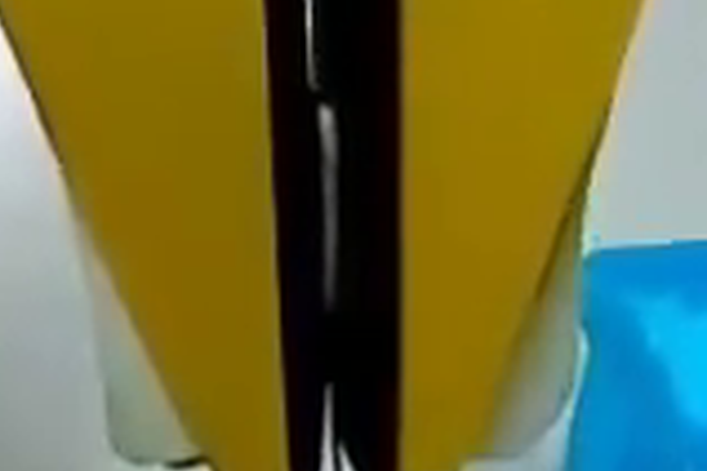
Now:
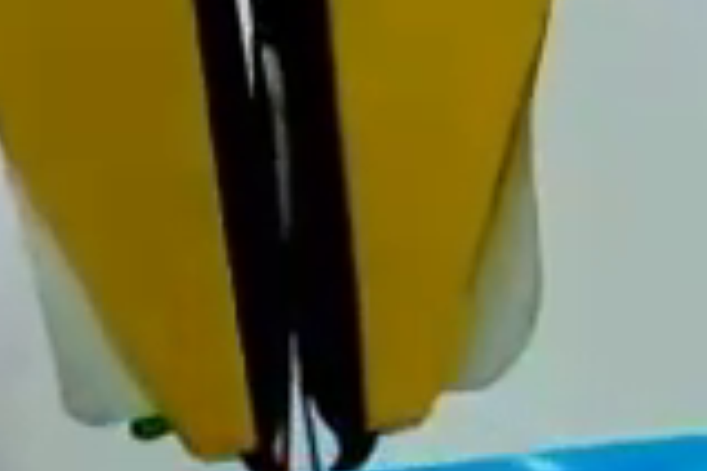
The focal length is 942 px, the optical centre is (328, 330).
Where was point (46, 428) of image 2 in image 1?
hidden
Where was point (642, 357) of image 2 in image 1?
out of view
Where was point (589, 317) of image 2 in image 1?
out of view
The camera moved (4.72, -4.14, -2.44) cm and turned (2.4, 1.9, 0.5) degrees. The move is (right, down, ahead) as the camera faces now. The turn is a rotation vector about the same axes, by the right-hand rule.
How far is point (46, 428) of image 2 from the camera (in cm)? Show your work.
In image 1: hidden, so can't triangulate
Depth by eye ≈ 29.1 cm
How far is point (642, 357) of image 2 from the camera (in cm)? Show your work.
In image 1: out of view, so can't triangulate
Depth by eye ≈ 32.4 cm
